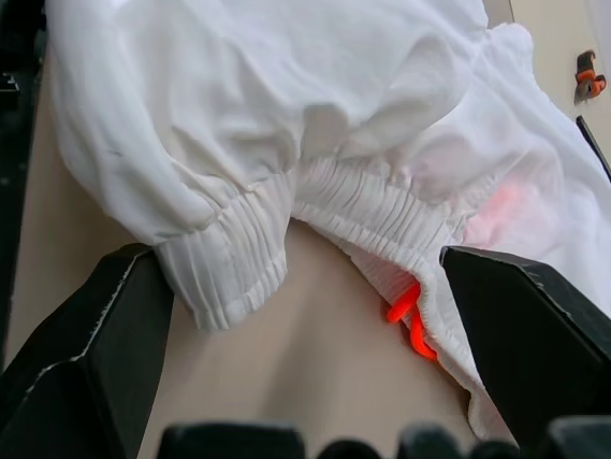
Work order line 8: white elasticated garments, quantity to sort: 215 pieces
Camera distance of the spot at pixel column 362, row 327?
16.7 centimeters
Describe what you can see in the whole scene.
A white garment with gathered, elastic-looking edges lies in front of two dark gripper fingers. A bright orange-red cord-like thing pokes out from under the fabric, and a pinkish-red patch shows through the cloth on the right. A small orange and dark object sits near the top right corner.
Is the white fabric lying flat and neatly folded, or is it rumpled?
The white fabric is rumpled, with loose folds and gathered edges.
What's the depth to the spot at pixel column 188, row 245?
7.8 centimeters
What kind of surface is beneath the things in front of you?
They are on a plain, smooth beige surface, like a tabletop.
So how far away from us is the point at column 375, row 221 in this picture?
13.8 centimeters
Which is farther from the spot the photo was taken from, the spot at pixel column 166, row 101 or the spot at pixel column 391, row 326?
the spot at pixel column 391, row 326
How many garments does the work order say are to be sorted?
215 pieces
